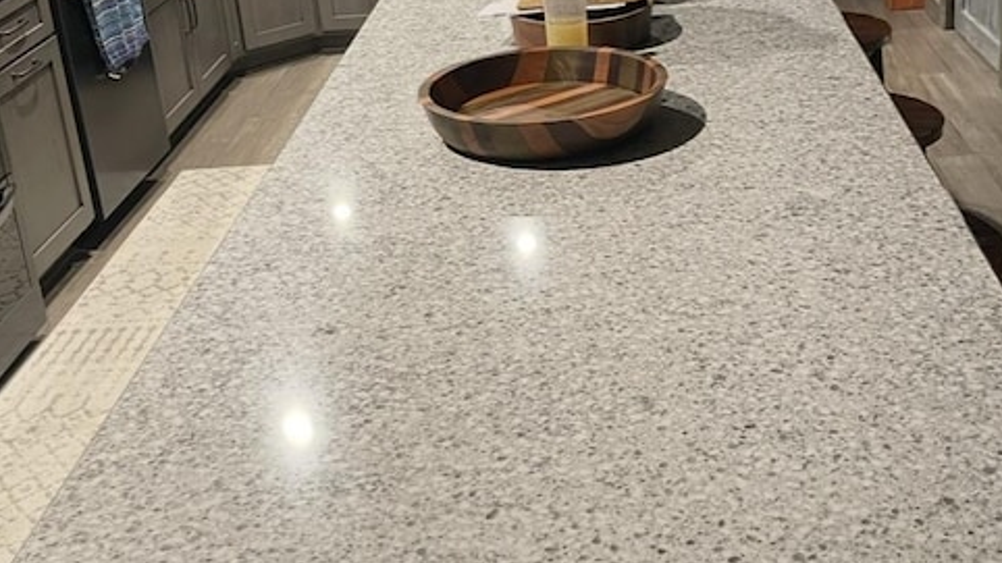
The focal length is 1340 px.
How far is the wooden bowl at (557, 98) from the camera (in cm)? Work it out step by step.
Opposite edges: (419, 101), (661, 101)
Actual size ≈ 36.8 cm
Apparent size = 661 - 419 = 242 px
Distance = focal length × actual size / apparent size = 1340 × 36.8 / 242 = 203.8 cm
